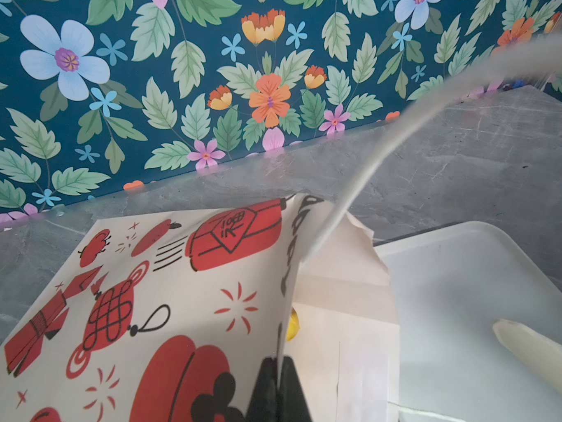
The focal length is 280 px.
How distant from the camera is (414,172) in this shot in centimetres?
44.0

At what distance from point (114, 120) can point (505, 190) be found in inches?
22.76

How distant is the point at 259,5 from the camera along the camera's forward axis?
366mm

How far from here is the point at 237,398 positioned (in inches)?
4.22

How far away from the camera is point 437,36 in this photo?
0.48 m

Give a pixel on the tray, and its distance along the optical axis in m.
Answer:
[457, 285], 0.315 m

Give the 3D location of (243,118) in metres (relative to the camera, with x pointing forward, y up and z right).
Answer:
(0.460, 0.143, -0.064)

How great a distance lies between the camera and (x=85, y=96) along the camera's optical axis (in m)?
0.37

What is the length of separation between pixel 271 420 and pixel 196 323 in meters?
0.08

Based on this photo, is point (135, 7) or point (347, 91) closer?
point (135, 7)

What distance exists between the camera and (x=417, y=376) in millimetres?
261

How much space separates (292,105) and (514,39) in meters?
0.46

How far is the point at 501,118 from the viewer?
1.690 feet

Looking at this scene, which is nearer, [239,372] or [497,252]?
[239,372]

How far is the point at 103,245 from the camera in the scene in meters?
0.30

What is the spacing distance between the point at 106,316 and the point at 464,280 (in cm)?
35.7

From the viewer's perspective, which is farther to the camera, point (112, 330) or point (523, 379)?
point (523, 379)

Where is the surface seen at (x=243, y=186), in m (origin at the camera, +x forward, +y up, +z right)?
(0.438, 0.036, -0.061)
